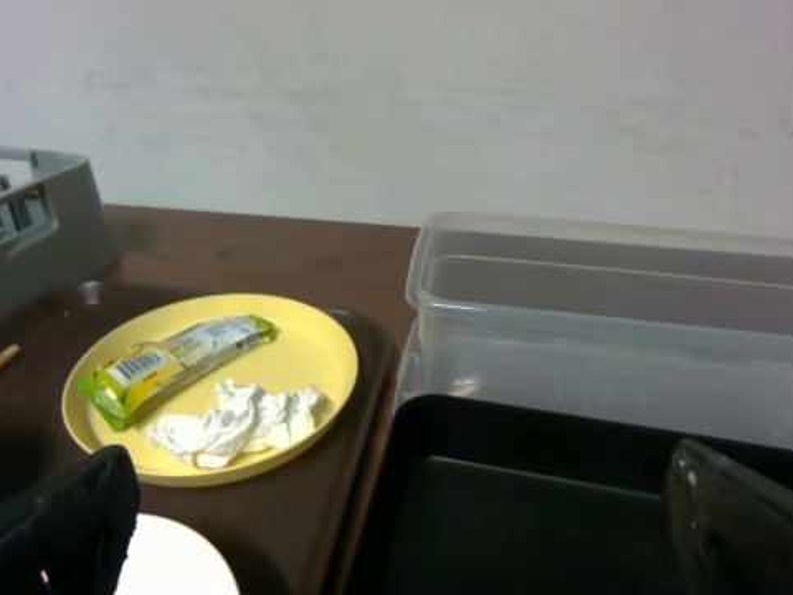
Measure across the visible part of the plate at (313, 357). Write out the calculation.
Real size ≈ 18.0 cm
Opposite edges: (64, 419), (356, 361)
Apparent size = √((356 - 64)² + (419 - 361)²) = 298 px
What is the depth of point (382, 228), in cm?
61.5
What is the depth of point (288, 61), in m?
0.551
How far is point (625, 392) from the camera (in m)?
0.315
